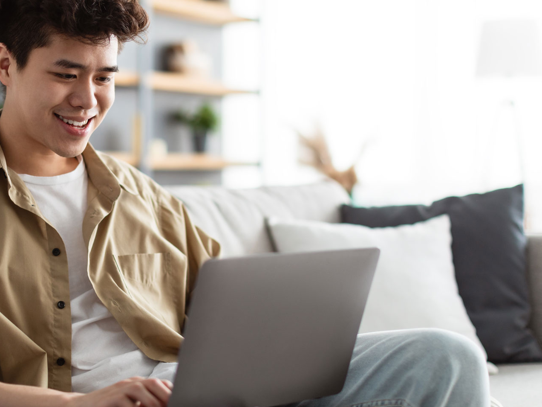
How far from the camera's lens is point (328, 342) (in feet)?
3.61

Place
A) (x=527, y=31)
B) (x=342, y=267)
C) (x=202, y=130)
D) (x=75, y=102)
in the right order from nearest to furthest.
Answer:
(x=342, y=267), (x=75, y=102), (x=527, y=31), (x=202, y=130)

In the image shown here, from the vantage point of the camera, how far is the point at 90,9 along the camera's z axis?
1.23m

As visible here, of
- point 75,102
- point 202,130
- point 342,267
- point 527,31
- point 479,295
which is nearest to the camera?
point 342,267

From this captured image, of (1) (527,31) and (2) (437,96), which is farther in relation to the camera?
(2) (437,96)

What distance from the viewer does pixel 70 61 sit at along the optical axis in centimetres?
125

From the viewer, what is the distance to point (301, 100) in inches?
206

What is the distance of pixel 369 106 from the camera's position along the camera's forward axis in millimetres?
5119

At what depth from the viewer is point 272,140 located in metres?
5.34

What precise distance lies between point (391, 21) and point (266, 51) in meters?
0.87

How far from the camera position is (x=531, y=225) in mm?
4277

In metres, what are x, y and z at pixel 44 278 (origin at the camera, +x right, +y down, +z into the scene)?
(-0.37, 0.12, 1.22)

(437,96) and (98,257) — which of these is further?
(437,96)

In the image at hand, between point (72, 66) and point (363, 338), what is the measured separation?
0.67 meters

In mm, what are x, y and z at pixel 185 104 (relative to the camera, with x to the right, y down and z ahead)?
(-531, -619, 4680)

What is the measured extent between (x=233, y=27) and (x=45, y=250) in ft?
13.4

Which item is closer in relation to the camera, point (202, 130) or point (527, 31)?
point (527, 31)

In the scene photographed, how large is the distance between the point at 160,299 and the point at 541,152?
141 inches

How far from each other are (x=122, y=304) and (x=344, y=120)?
4020mm

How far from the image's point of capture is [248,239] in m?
1.98

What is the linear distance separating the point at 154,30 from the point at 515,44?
2.02 metres

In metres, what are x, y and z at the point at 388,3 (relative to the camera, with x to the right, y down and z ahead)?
(0.79, -1.35, 5.11)

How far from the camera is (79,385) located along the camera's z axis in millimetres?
1216
